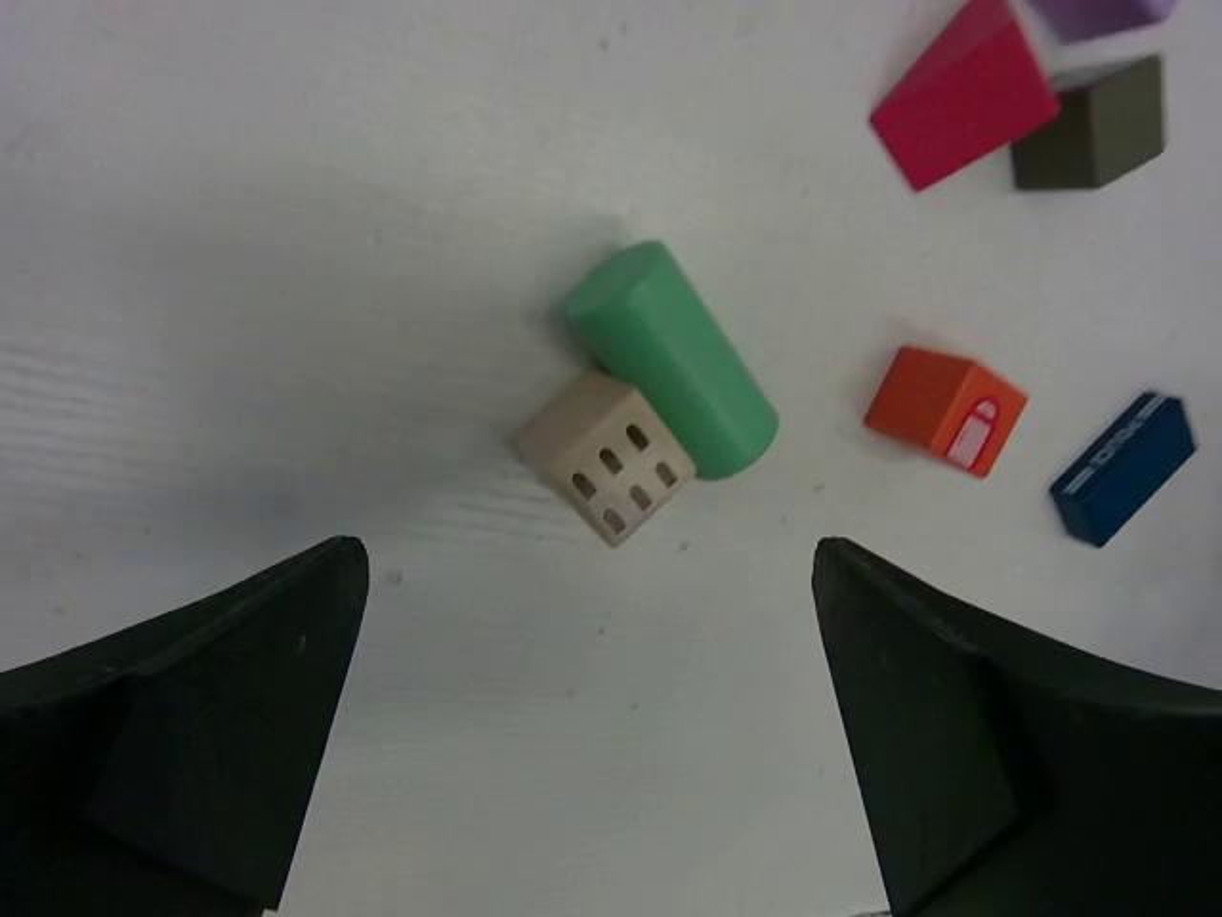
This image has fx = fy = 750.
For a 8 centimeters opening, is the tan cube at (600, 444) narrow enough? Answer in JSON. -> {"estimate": true}
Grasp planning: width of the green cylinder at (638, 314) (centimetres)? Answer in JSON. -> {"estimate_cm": 2.5}
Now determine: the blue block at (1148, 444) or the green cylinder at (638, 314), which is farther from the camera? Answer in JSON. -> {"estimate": "blue block"}
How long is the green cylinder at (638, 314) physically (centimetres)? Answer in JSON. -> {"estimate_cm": 6.3}
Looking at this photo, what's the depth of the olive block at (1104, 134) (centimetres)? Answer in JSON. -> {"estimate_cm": 21.0}
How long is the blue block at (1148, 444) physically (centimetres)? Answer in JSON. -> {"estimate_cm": 6.3}
